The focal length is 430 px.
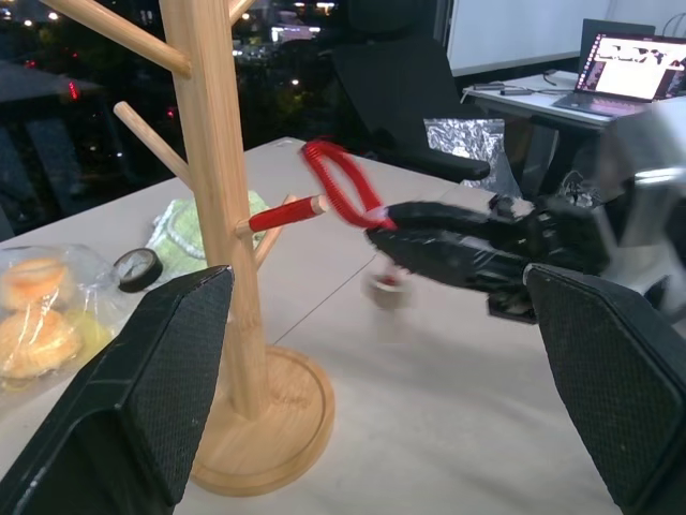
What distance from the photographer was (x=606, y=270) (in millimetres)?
197

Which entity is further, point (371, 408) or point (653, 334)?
point (371, 408)

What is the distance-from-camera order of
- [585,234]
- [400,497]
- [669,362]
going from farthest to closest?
[400,497] > [585,234] > [669,362]

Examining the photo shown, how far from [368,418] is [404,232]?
187mm

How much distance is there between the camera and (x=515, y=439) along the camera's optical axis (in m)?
0.32

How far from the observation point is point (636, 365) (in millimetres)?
65

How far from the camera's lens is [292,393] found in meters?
0.34

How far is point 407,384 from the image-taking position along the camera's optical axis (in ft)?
1.19

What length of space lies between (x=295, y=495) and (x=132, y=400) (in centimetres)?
26.4

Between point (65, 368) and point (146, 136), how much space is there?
25.3 centimetres

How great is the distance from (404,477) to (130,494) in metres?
0.27

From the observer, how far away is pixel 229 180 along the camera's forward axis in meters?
0.22

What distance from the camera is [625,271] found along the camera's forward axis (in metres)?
0.20

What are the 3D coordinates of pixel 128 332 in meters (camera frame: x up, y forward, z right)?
(-0.012, 0.069, -0.035)

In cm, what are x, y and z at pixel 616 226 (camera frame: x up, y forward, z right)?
(1.4, 18.5, 12.1)

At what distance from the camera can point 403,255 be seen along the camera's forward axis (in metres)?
0.21

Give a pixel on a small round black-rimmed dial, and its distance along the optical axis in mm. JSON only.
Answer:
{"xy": [136, 268], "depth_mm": 484}

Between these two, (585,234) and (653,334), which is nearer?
(653,334)
